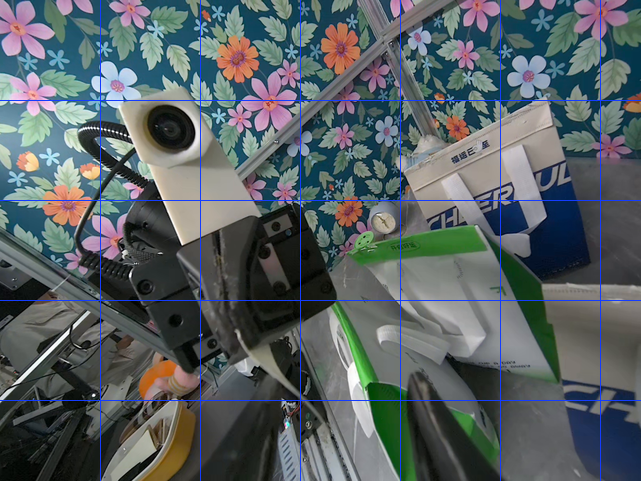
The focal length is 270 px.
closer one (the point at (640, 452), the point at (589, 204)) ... point at (640, 452)
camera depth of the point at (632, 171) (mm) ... 455
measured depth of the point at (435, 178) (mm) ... 397
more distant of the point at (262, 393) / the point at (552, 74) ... point at (552, 74)
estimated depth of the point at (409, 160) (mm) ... 759
